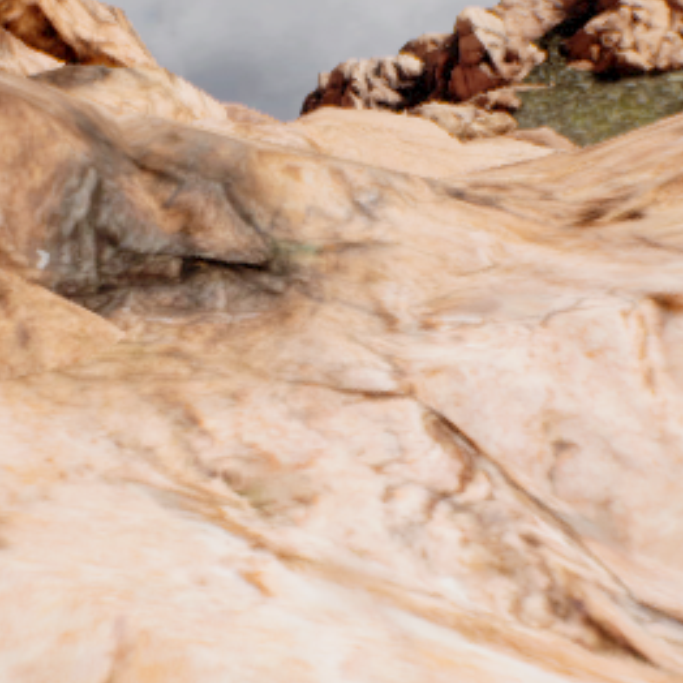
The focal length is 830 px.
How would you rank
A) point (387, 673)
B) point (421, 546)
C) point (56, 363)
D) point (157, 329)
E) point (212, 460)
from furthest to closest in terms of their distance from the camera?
point (157, 329) > point (56, 363) > point (212, 460) > point (421, 546) > point (387, 673)

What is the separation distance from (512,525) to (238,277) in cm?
515

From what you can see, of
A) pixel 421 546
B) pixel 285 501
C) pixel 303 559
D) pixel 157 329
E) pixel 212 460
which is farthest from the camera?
pixel 157 329

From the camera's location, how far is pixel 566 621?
5746 mm

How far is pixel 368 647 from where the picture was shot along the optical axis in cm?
476

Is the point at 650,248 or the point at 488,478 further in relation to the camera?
the point at 650,248

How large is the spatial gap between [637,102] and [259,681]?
78.4 metres

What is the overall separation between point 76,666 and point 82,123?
30.6ft

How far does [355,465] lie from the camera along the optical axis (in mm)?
7304

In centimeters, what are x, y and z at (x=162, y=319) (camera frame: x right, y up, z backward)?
(-213, 26, -959)

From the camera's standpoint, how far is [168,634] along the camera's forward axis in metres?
4.26

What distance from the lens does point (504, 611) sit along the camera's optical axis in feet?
19.0

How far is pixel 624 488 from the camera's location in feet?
26.4

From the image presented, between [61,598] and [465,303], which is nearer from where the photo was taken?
[61,598]

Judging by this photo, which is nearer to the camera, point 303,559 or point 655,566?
point 303,559

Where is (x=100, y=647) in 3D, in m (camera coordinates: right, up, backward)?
(-1.28, -1.60, -4.26)

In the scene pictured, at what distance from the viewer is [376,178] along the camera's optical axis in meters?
13.9

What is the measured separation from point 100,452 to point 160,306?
3071 millimetres

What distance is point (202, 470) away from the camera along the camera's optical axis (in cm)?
711

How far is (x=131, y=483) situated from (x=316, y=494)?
1.51 m

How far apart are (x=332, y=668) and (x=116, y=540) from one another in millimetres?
1966

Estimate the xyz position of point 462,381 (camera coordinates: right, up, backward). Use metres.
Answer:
(1.19, -0.41, -8.77)

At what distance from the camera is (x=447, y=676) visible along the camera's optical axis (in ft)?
15.0
